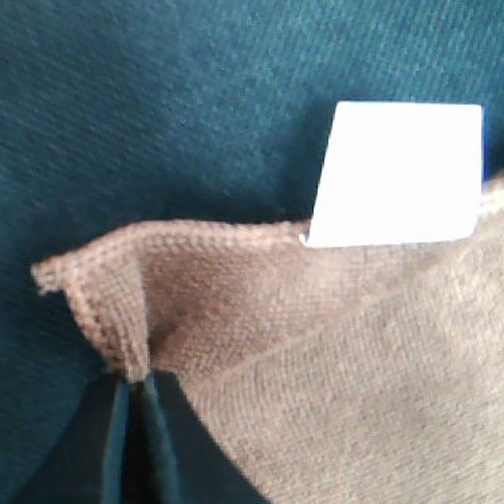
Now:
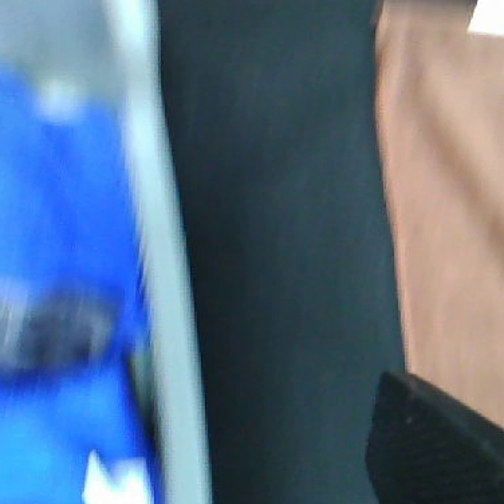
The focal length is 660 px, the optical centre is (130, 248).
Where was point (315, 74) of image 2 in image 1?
out of view
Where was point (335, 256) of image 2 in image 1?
out of view
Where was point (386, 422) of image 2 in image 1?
on the gripper
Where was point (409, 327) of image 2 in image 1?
out of view
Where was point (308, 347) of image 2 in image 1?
out of view
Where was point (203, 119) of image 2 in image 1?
out of view
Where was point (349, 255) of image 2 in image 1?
out of view
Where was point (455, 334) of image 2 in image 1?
out of view
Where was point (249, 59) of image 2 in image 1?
out of view
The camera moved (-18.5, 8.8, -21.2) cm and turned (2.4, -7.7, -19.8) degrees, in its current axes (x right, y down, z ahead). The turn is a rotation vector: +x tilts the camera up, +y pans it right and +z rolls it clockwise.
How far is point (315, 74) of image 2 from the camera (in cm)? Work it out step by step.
In image 1: out of view, so can't triangulate
Estimated depth ≈ 37.6 cm
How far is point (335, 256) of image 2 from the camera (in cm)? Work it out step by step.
In image 1: out of view, so can't triangulate
Estimated depth ≈ 37.0 cm
